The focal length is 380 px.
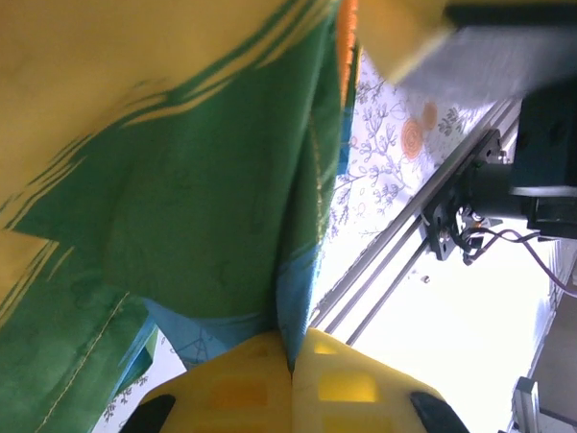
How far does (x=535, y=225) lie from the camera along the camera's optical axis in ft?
1.220

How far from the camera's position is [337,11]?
0.067 m

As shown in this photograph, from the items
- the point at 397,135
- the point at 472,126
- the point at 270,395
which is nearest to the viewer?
the point at 270,395

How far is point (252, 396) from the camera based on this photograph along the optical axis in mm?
65

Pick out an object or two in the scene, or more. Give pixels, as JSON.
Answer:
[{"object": "jacket", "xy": [197, 204]}]

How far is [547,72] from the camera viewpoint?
0.083 m

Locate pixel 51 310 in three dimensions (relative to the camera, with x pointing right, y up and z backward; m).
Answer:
(-0.096, -0.038, -0.149)

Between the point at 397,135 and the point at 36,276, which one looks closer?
the point at 36,276

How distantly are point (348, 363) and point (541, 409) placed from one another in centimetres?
123.7

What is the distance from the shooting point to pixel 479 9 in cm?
6.8

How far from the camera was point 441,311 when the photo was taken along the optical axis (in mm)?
430

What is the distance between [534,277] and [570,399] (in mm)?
536

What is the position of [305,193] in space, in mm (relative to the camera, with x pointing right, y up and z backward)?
(3, 5, -76)

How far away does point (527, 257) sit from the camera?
66.2cm

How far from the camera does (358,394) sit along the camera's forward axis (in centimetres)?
7.2

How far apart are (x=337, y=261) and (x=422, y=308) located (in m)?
0.164

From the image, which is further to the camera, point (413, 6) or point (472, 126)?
point (472, 126)

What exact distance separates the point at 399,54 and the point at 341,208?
0.671ft
